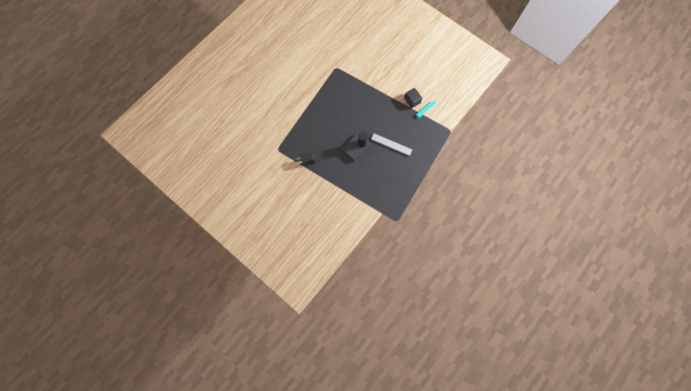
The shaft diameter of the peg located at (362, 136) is 2.5cm.
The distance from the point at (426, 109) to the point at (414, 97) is 5.4cm.
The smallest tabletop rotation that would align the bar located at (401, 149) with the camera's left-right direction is 25°.
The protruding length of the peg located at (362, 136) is 5.4cm.
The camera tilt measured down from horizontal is 75°.
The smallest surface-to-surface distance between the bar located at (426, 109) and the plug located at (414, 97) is 1.9cm.
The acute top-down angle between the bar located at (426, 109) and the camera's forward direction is 49°.
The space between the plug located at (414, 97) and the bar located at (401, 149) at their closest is 12.5cm.
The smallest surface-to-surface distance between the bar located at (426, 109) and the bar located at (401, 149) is 10.4cm.
